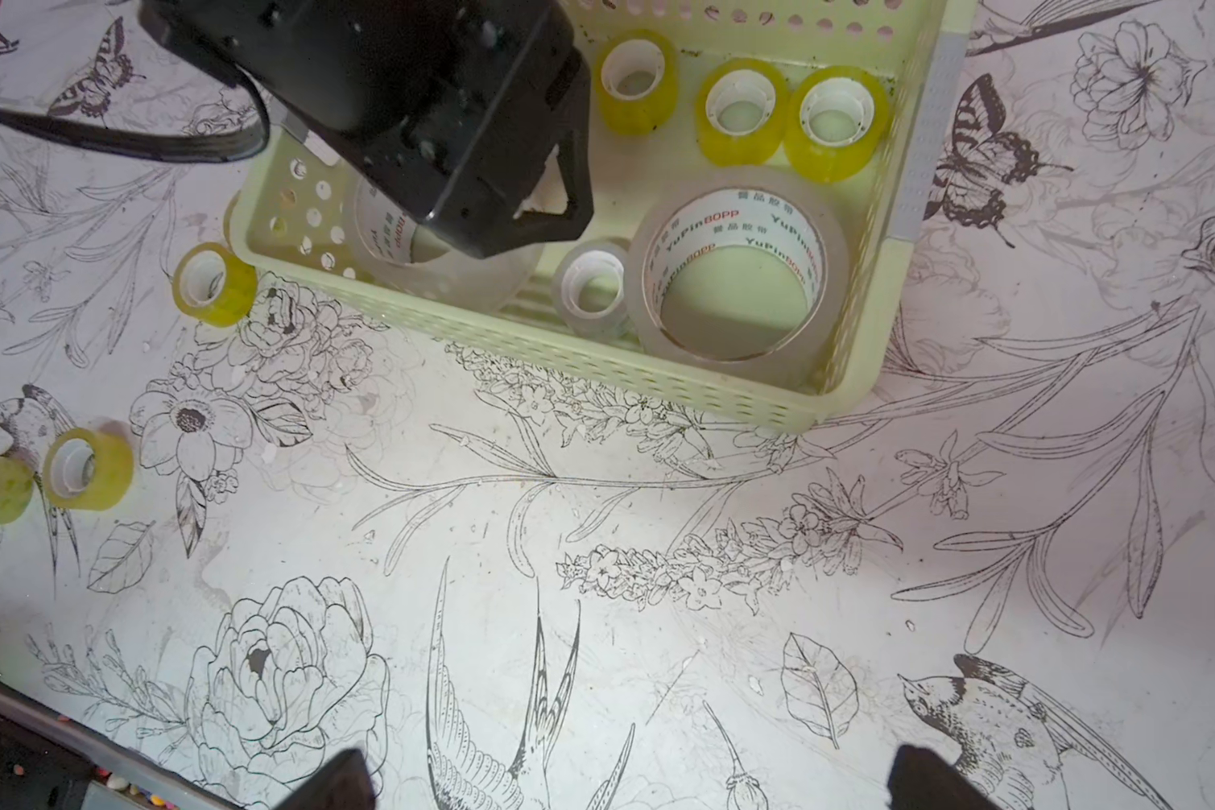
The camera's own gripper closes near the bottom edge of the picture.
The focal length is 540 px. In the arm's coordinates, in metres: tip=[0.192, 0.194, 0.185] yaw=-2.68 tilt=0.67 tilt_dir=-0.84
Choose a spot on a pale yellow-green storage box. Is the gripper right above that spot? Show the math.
Pale yellow-green storage box: at (897, 38)
Spot straight below the gripper: (710, 655)
Gap right in the image ≈ 0.100 m
Gap up in the image ≈ 0.282 m
Image right, in the arm's axes = (cos(yaw), sin(yaw)) = (cos(-2.68), sin(-2.68)) = (-0.895, -0.445)
Image up, in the arm's axes = (-sin(yaw), cos(yaw)) = (0.445, -0.895)
Move = gap right × image right + gap up × image up = 0.100 × (-0.895, -0.445) + 0.282 × (0.445, -0.895) = (0.036, -0.297) m
New position = tip + move = (0.192, 0.194) + (0.036, -0.297) = (0.228, -0.103) m
Length of the move = √(0.036² + (-0.297)²) = 0.299 m
Lined up (within 0.02 m)? 0.299 ≥ 0.02, so no
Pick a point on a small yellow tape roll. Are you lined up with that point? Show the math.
Small yellow tape roll: at (634, 78)
Spot straight below the gripper: (710, 655)
Gap right in the image ≈ -0.037 m
Gap up in the image ≈ 0.300 m
Image right, in the arm's axes = (cos(yaw), sin(yaw)) = (cos(-2.68), sin(-2.68)) = (-0.895, -0.445)
Image up, in the arm's axes = (-sin(yaw), cos(yaw)) = (0.445, -0.895)
Move = gap right × image right + gap up × image up = -0.037 × (-0.895, -0.445) + 0.300 × (0.445, -0.895) = (0.167, -0.252) m
New position = tip + move = (0.192, 0.194) + (0.167, -0.252) = (0.359, -0.058) m
Length of the move = √(0.167² + (-0.252)²) = 0.302 m
Lined up (within 0.02 m)? 0.302 ≥ 0.02, so no
